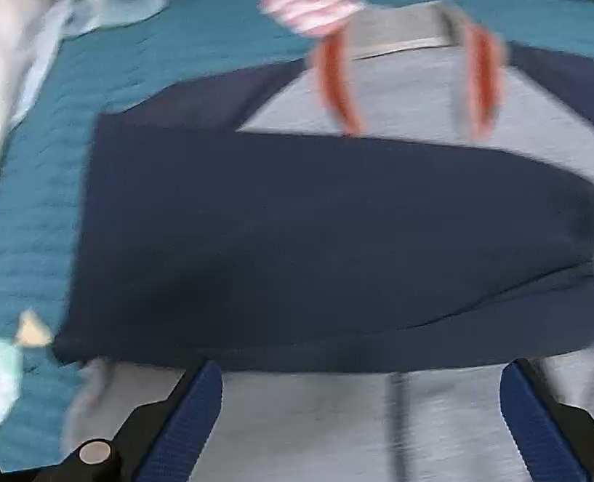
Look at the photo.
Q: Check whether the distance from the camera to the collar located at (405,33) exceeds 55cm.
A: Nope
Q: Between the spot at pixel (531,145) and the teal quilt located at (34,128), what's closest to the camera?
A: spot at pixel (531,145)
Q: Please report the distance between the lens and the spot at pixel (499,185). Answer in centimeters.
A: 25.0
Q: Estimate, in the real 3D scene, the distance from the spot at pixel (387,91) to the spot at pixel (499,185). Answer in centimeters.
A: 10.1
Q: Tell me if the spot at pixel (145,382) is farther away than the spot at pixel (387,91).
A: Nope
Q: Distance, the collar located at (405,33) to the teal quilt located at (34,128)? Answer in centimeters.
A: 32.4
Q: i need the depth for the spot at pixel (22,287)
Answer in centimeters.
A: 29.3
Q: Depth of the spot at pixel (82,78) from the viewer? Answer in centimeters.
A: 35.2
